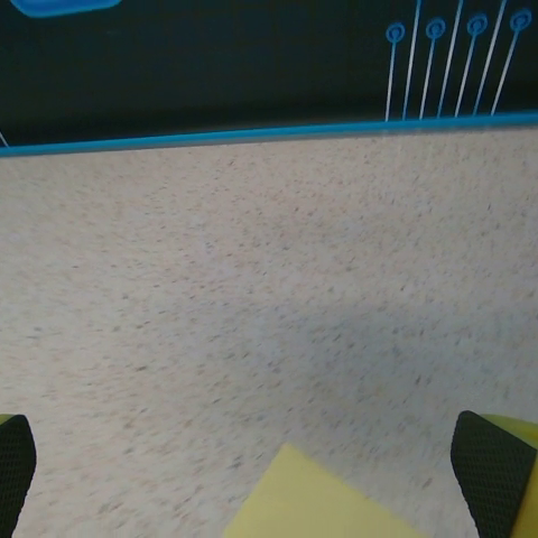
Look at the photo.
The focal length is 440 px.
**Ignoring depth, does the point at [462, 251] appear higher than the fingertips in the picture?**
yes

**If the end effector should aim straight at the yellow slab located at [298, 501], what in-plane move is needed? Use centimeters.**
right by 3.4 cm / down by 16.2 cm

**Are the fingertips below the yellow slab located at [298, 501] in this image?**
no

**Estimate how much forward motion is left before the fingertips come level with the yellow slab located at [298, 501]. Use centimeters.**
10.3 cm

